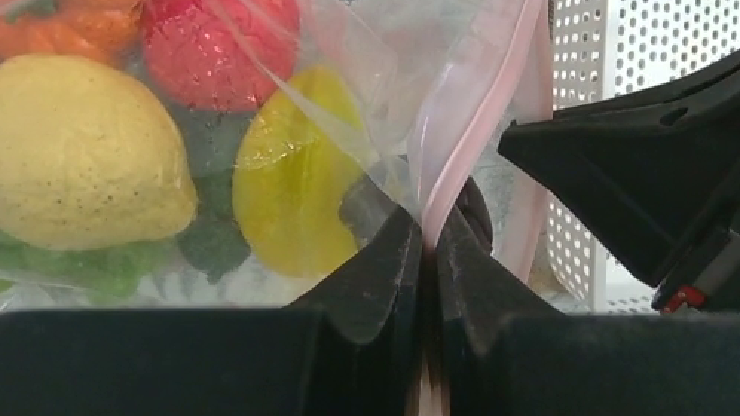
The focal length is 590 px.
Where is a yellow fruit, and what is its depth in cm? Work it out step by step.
Pixel: (78, 153)
Edge pixels: (83, 58), (83, 248)
Apparent span = 248 − 58 = 190 px
Actual span ≈ 7.6 cm
Distance = focal length × actual span ÷ apparent span = 590 × 7.6 ÷ 190 = 23.6 cm
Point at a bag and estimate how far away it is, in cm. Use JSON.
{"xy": [186, 113], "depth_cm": 25.1}
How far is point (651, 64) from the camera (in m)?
0.429
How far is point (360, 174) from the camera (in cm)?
26.5
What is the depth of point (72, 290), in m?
0.275
